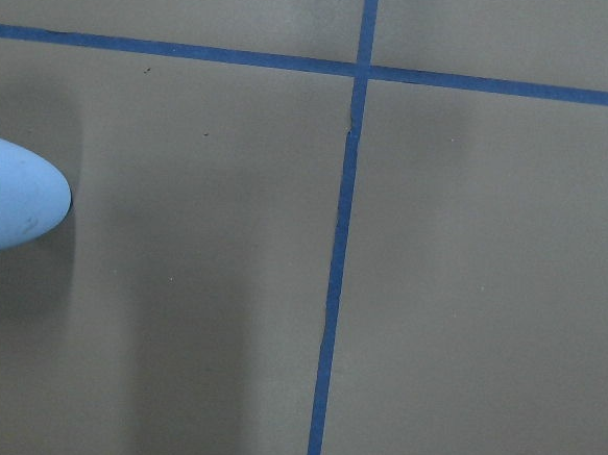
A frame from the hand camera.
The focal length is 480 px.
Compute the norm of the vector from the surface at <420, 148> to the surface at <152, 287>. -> 22.7 centimetres
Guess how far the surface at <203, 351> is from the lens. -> 36.7 centimetres
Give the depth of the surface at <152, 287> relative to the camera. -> 36.6 centimetres
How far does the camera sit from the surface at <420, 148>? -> 35.8 centimetres
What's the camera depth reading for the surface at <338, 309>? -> 36.4 centimetres
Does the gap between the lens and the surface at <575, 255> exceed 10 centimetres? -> Yes
